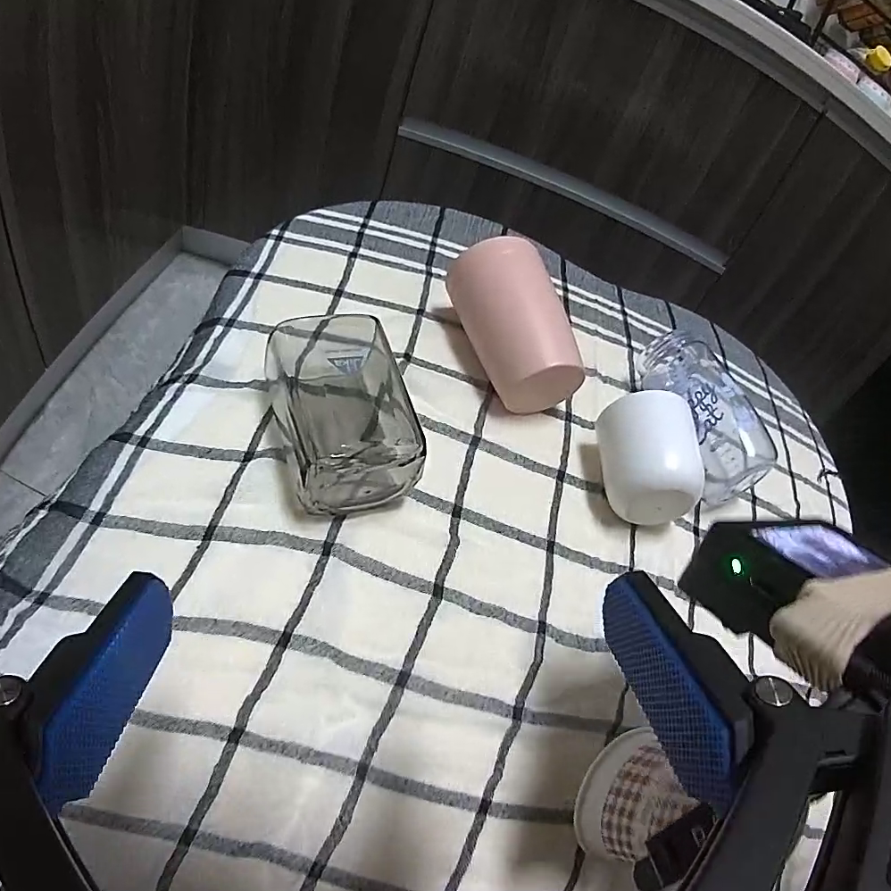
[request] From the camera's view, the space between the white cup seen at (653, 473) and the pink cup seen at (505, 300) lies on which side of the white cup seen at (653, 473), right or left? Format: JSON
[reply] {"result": "left"}
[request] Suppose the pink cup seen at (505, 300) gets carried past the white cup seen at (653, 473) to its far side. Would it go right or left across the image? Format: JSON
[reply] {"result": "right"}
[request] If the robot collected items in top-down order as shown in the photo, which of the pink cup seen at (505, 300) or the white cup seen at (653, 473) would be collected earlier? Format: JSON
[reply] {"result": "the pink cup"}
